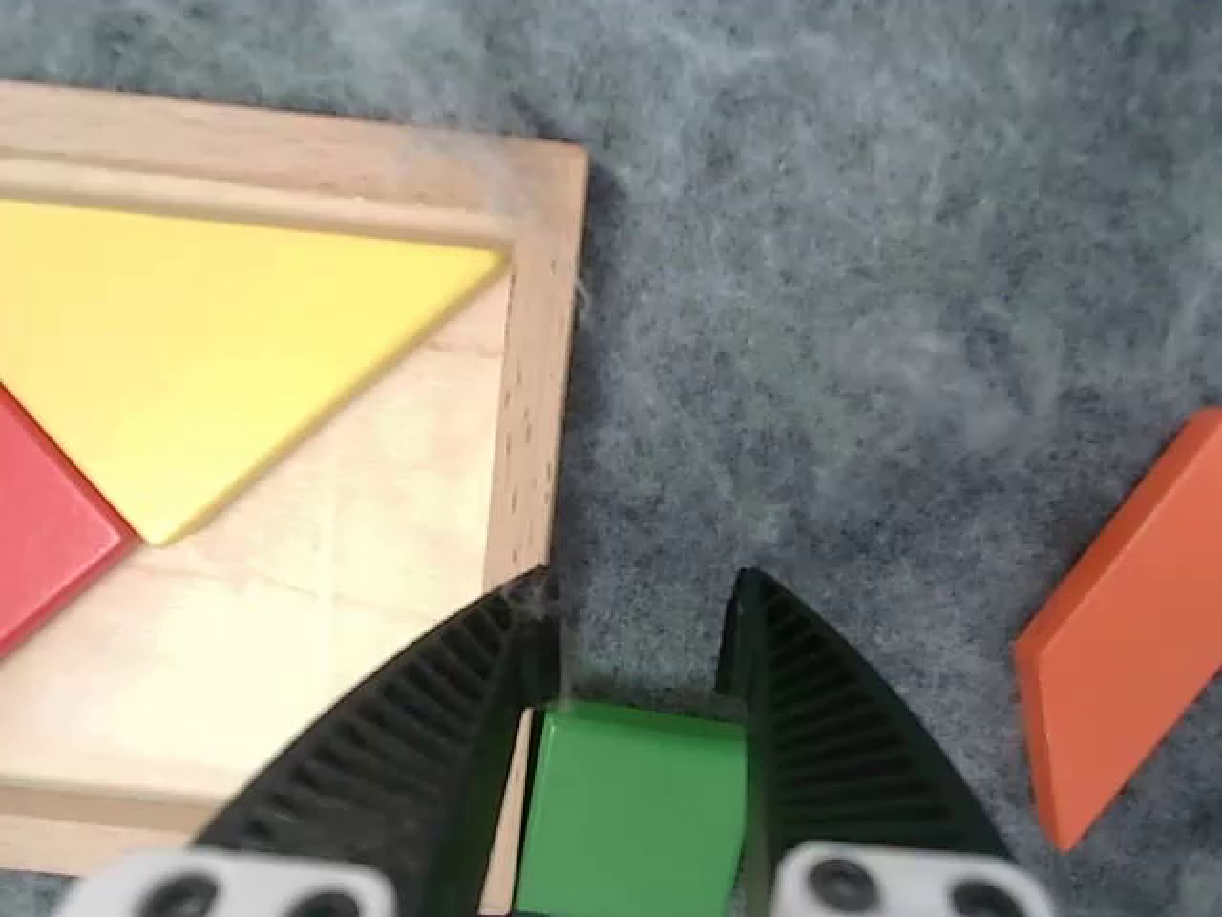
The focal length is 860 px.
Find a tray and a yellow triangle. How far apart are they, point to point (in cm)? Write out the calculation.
Tray: at (545, 344), depth ≈ 13.0 cm
Yellow triangle: at (212, 325), depth ≈ 12.9 cm
Gap in the image plane ≈ 4.9 cm
Depth gap = 13.0 - 12.9 = 0.1 cm
Straight-line distance = sqrt(gap in the image plane^2 + depth gap^2) = sqrt(4.9^2 + 0.1^2) = 4.9 cm
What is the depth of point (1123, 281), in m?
0.135
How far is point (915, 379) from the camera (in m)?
0.138
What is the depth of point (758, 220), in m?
0.135
